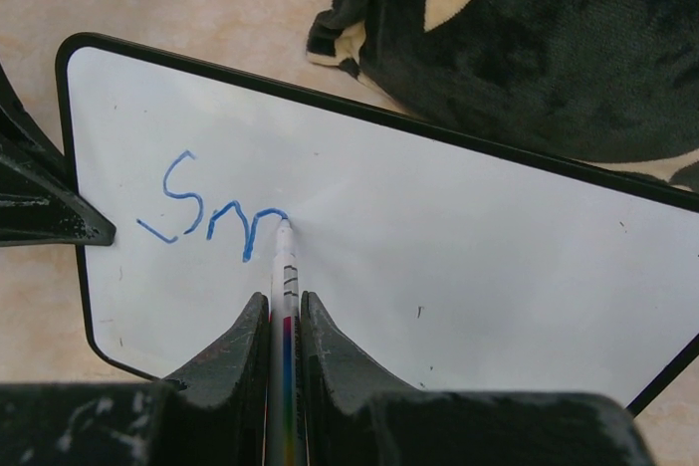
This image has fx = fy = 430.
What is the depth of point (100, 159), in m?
0.212
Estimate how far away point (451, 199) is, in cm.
17.6
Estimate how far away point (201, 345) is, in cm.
25.9
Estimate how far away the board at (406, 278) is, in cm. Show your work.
Actual span ~ 29.1 cm
Edges: (82, 194), (695, 354)
Span in pixels = sqrt((695 - 82)**2 + (354 - 194)**2) = 634 px
Distance = focal length * actual span / span in pixels = 430 * 29.1 / 634 = 19.7 cm
